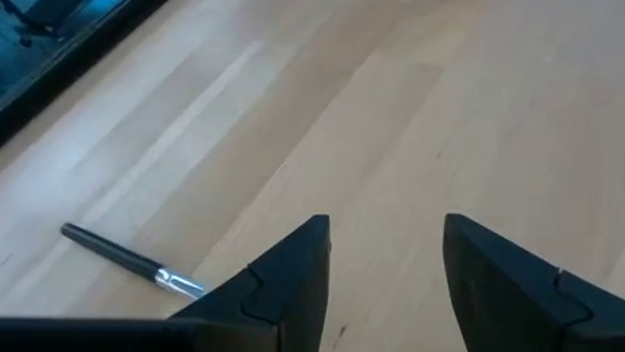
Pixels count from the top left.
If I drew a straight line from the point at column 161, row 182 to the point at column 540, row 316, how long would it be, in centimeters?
I get 21.2 cm.
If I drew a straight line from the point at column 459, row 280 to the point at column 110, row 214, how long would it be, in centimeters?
I get 20.3 cm.
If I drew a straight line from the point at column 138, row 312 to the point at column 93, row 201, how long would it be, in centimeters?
I get 9.0 cm.
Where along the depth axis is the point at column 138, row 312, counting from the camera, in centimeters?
Estimated at 19.2 cm.
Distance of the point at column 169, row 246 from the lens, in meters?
0.209 m, roughly.
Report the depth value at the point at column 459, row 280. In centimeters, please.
Close to 9.4 cm.
